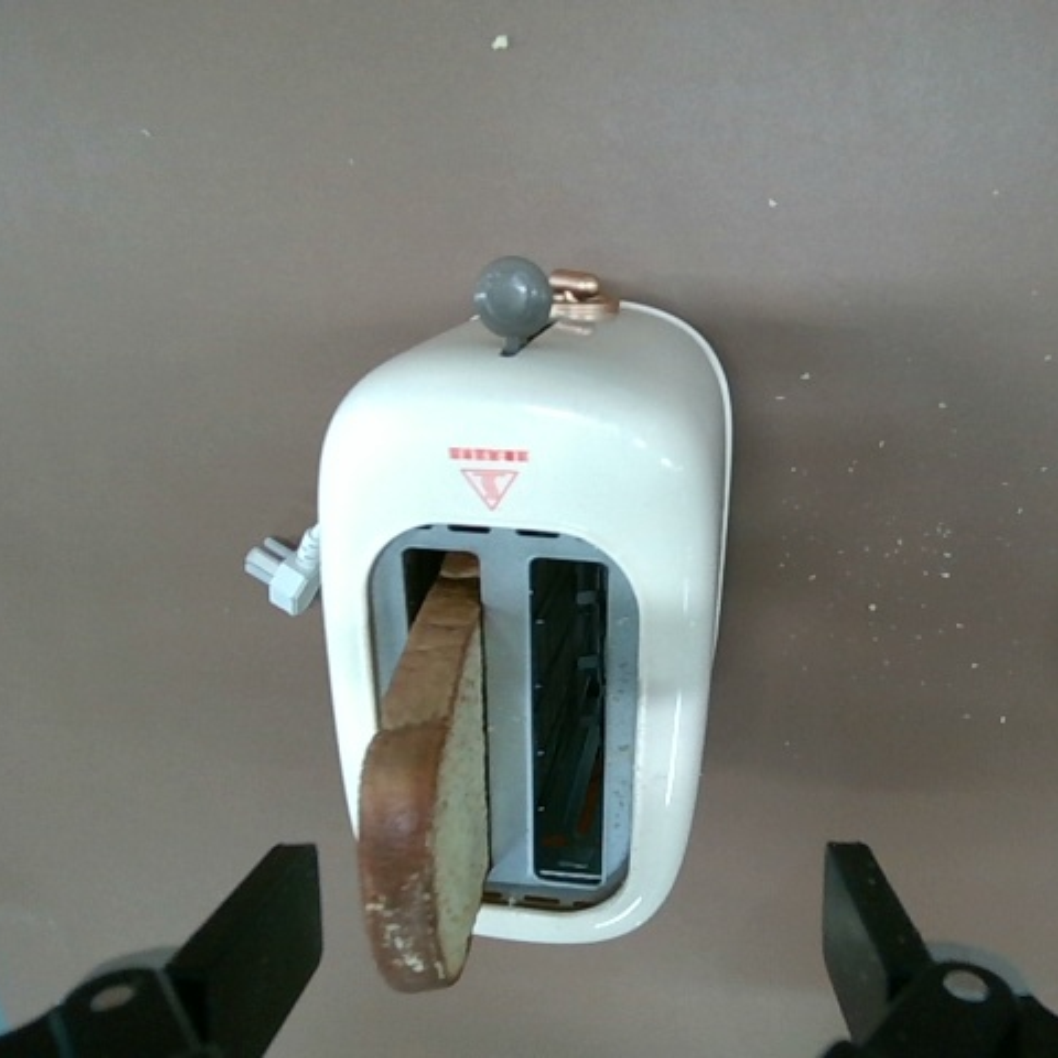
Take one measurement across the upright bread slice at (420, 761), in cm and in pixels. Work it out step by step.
Real size ≈ 10.8 cm
Edge pixels: (417, 614), (426, 991)
Size in the image = √((426 − 417)² + (991 − 614)²) = 377 px
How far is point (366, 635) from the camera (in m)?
0.281
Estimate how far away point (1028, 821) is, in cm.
46.3
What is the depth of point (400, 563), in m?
0.273
